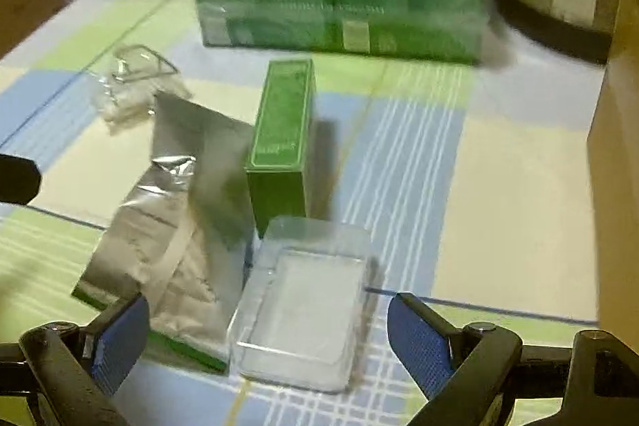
* **the small green box at pixel x=274, y=165 distance from lens:** 27.1 cm
* **viewer distance to the silver foil pouch at pixel x=174, y=243:** 25.1 cm
* **width of the small green box at pixel x=274, y=165:** 3.1 cm
* **range the small green box at pixel x=274, y=165 to the silver foil pouch at pixel x=174, y=243:** 6.6 cm
